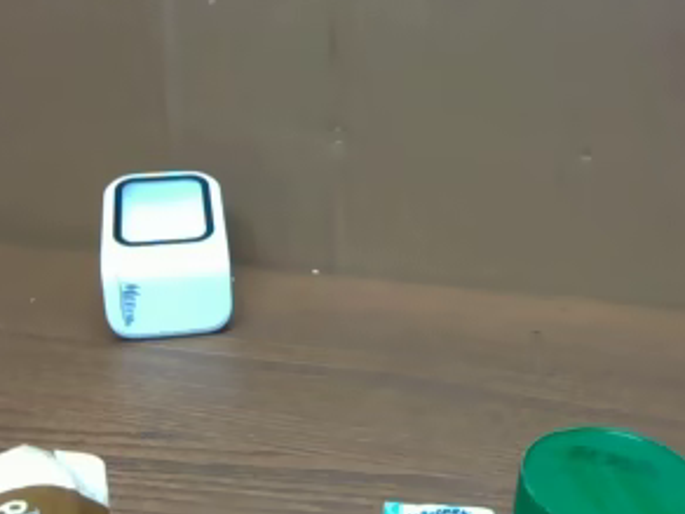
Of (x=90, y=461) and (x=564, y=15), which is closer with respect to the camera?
(x=90, y=461)

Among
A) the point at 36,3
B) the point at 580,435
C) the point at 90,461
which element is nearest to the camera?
the point at 580,435

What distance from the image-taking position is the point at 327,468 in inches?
15.88

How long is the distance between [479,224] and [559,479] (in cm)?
35.4

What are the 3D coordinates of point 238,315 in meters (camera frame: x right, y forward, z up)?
(-0.080, 0.576, -0.045)

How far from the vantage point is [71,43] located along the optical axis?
644 millimetres

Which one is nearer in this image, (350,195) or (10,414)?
(10,414)

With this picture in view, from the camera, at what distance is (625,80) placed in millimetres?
545

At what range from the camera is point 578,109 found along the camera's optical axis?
0.560 meters

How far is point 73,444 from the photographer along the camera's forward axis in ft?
1.382

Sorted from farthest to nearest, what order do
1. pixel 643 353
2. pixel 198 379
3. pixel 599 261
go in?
pixel 599 261
pixel 643 353
pixel 198 379

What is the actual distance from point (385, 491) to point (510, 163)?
0.295 m

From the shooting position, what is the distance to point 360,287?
63.1cm

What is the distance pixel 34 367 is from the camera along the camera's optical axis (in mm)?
500

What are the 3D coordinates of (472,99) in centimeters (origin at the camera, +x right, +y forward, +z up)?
(9.6, 57.6, 11.6)

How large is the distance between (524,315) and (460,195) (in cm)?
10.5

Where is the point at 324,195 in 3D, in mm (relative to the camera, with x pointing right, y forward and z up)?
(-15, 633, 50)

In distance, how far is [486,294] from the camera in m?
0.618

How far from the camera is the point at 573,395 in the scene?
18.73 inches

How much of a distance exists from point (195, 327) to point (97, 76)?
0.252 meters

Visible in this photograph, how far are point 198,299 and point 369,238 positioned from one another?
0.545 ft

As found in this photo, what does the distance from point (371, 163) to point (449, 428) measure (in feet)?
0.814
